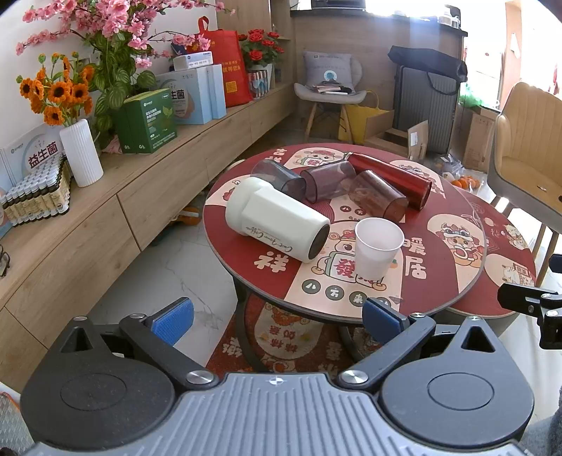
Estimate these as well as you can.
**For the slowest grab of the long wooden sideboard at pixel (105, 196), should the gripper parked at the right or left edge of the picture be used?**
right

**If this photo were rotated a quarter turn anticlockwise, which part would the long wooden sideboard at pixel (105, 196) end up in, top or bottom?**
bottom

